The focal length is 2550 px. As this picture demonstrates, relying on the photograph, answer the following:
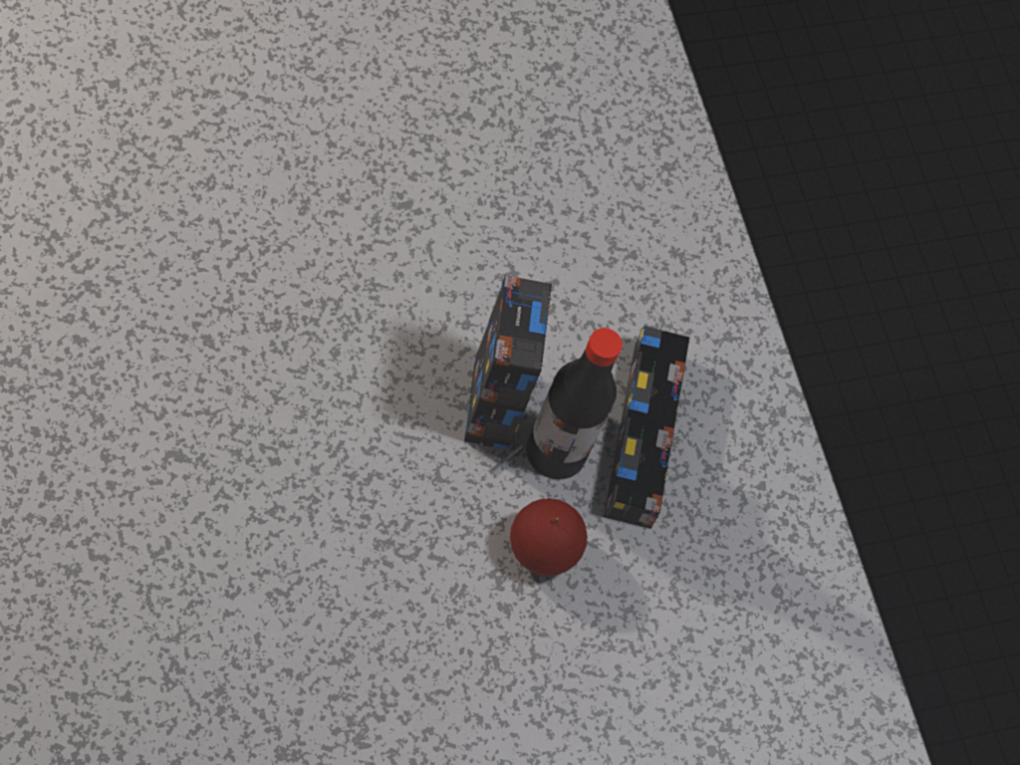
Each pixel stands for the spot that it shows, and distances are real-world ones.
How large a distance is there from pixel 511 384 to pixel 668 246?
33.2cm

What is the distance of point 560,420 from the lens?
92.53 inches

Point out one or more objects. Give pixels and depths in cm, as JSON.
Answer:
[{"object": "bottle", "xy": [575, 408], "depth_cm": 232.4}]

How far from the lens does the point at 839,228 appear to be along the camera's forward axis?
143.91 inches

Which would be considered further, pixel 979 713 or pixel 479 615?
pixel 979 713

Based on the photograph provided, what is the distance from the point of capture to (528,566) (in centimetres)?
237.0

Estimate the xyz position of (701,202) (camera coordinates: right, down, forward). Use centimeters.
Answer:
(19.8, -18.5, 262.2)

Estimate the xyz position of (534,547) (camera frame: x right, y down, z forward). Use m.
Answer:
(0.023, 0.152, 2.353)

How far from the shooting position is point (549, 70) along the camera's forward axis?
2662mm

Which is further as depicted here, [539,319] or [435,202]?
[435,202]

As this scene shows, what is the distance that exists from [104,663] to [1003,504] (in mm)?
1601

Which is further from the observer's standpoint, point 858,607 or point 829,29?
point 829,29

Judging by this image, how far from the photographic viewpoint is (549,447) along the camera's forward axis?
2401mm

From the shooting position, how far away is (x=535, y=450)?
242.9 cm

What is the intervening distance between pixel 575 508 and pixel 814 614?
25.0 centimetres

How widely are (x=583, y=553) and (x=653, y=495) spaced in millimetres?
95

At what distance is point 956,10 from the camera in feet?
12.694

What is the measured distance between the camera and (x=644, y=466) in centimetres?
242.8
